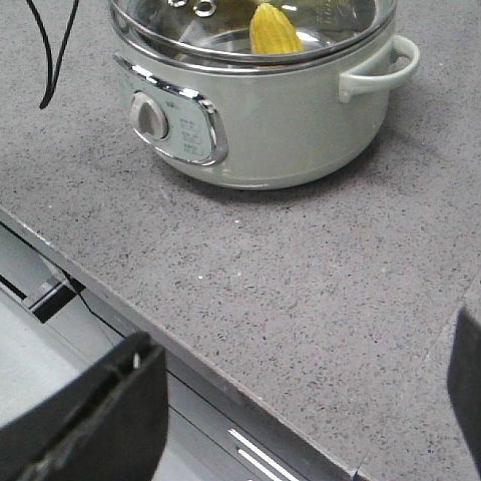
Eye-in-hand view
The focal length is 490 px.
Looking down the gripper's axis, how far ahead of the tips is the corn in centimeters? 38.8 centimeters.
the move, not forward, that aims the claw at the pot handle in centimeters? 3.8 centimeters right / 4.4 centimeters up.
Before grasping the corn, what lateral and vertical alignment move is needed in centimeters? 2.6 centimeters left / 8.0 centimeters up.
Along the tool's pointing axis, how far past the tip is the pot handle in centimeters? 27.5 centimeters.
